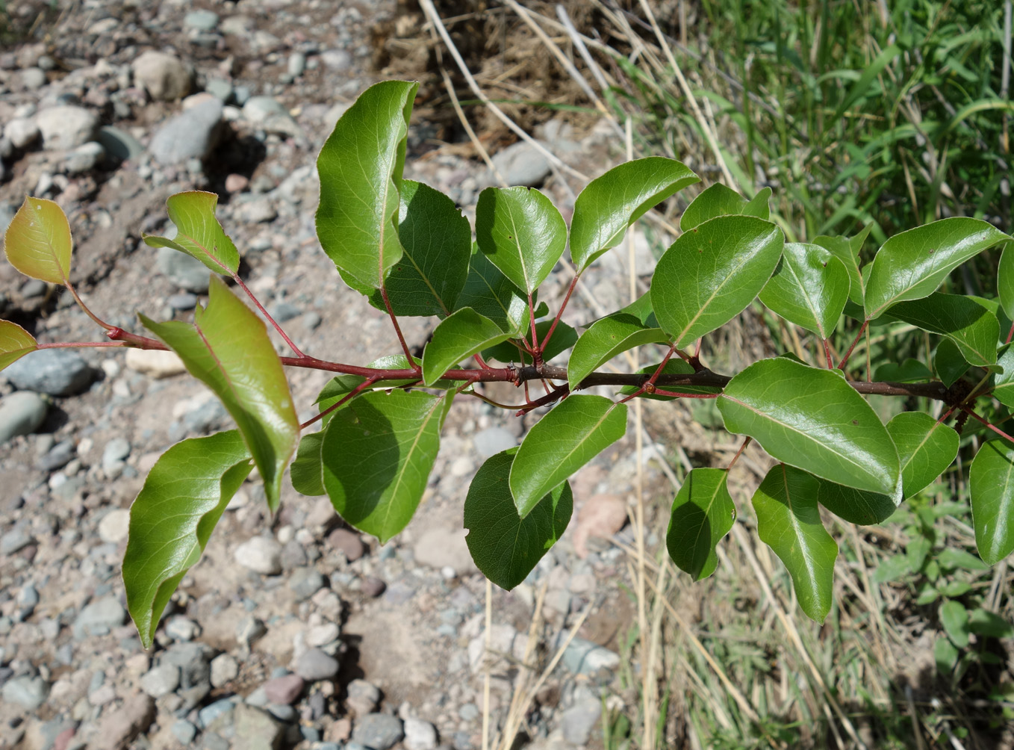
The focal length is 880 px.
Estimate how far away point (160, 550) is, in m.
0.287
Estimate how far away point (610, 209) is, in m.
0.322
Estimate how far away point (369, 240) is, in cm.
31.3
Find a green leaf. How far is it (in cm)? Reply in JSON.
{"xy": [240, 378], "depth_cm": 25.8}
